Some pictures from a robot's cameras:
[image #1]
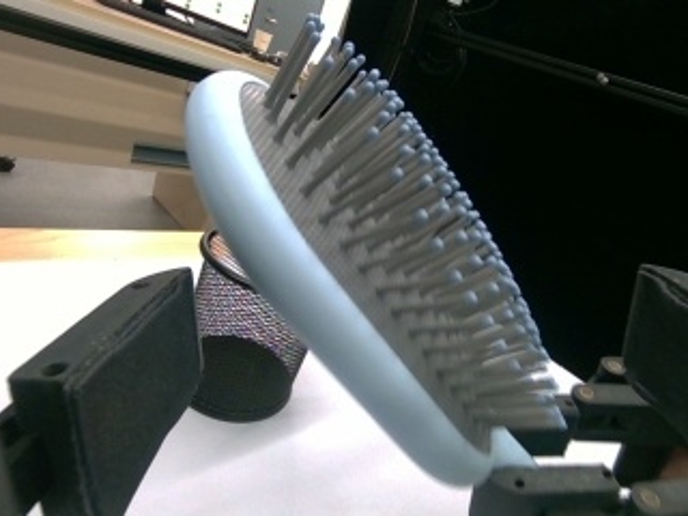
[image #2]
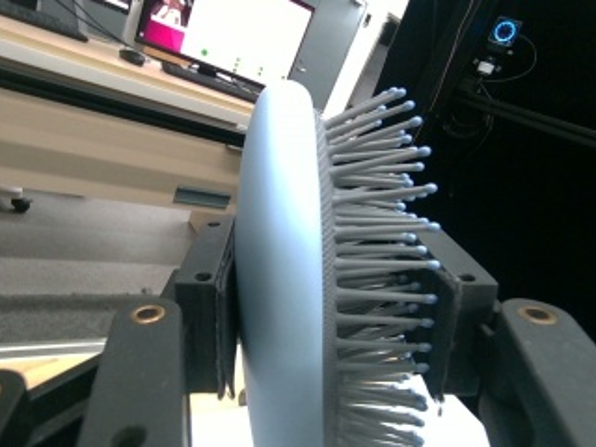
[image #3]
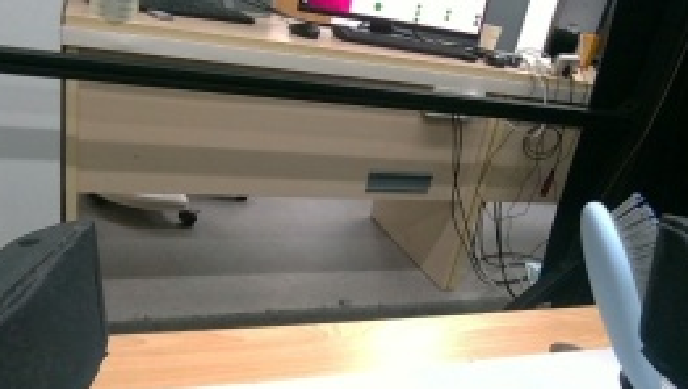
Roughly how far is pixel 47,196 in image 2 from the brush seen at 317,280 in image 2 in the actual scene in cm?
The distance separating pixel 47,196 in image 2 and the brush seen at 317,280 in image 2 is roughly 205.8cm.

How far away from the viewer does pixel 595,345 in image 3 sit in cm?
The depth at pixel 595,345 in image 3 is 60.9cm.

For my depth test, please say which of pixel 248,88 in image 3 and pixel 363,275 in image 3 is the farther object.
Of the two, pixel 248,88 in image 3 and pixel 363,275 in image 3, the farther is pixel 363,275 in image 3.

